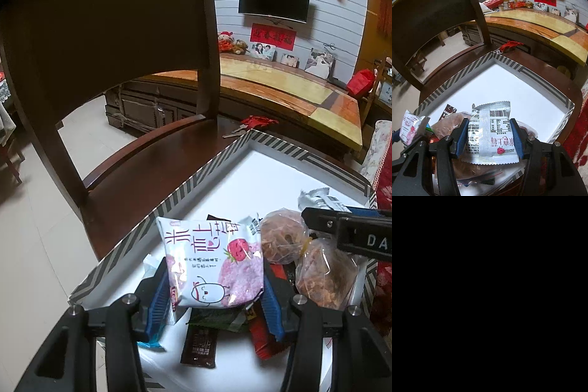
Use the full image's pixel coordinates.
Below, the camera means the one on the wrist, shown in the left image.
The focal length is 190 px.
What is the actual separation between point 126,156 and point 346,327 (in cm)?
33.5

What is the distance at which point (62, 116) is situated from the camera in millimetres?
180

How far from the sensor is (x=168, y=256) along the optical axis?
9.8cm

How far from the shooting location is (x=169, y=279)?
0.091 metres

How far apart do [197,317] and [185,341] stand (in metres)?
0.031

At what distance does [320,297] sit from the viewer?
9.3cm

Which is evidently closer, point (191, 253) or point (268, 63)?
point (191, 253)

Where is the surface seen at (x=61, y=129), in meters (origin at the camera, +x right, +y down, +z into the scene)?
(-1.263, -0.640, 1.406)

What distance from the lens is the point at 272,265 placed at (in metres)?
0.129

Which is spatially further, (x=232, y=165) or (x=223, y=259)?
(x=232, y=165)

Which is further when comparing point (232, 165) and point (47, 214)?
point (47, 214)

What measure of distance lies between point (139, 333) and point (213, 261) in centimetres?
5.3

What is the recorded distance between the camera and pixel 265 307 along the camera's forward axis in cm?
8.1

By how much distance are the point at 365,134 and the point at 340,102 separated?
0.624 metres

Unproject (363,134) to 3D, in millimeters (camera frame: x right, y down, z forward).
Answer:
(1138, -467, 924)

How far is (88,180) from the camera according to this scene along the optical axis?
0.266 metres

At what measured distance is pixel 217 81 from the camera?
344mm
